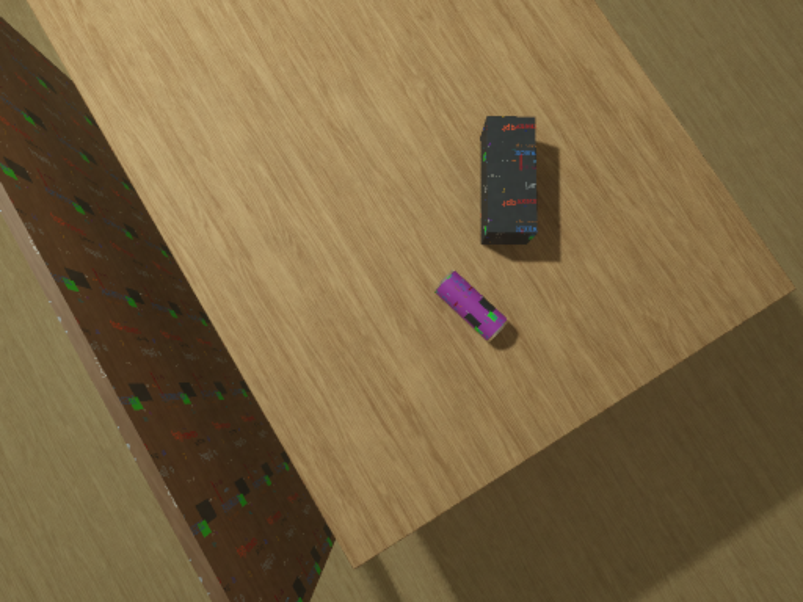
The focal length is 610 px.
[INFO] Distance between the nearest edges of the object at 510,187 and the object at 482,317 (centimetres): 7.4 cm
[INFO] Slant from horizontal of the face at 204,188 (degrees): 0°
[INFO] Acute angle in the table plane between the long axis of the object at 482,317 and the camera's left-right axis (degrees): 43°
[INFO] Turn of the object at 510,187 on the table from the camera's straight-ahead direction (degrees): 2°
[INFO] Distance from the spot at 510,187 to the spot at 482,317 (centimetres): 22.7 cm
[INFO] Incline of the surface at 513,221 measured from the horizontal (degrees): 0°
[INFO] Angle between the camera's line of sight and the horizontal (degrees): 83°
